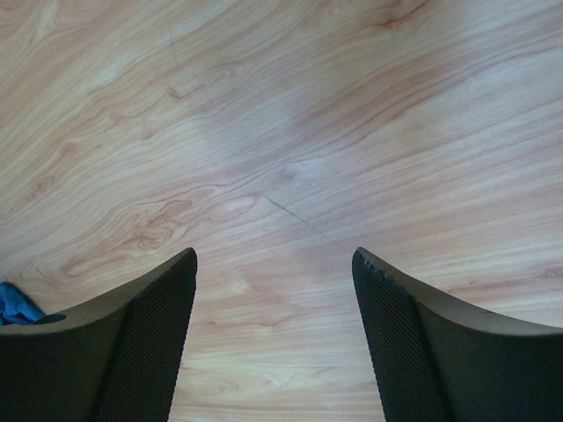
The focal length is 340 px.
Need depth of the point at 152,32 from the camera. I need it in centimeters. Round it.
19 centimeters.
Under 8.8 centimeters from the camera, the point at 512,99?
No.
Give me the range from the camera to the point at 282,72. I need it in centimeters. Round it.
18 centimeters.
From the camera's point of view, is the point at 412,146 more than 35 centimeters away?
No.
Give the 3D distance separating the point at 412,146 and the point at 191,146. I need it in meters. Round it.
0.13 meters.
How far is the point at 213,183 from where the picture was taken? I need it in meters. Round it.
0.23 meters.
